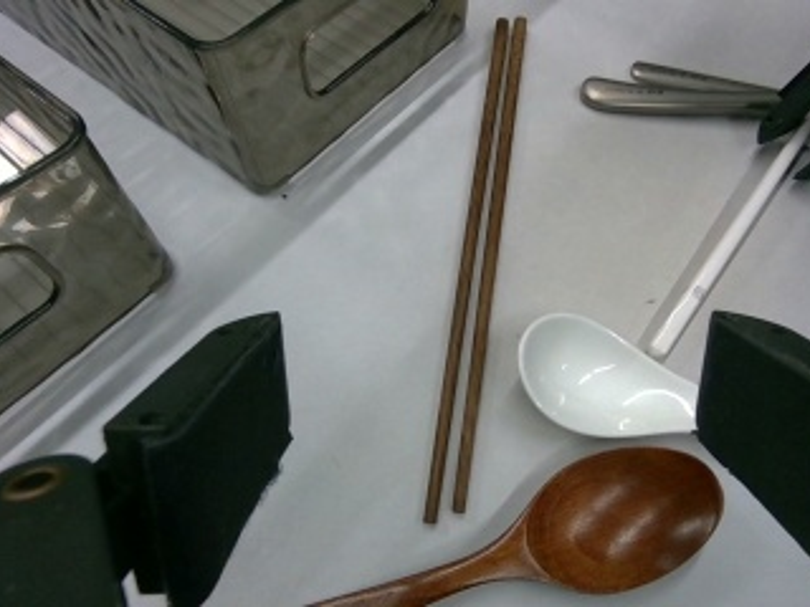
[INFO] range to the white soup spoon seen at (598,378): 20 cm
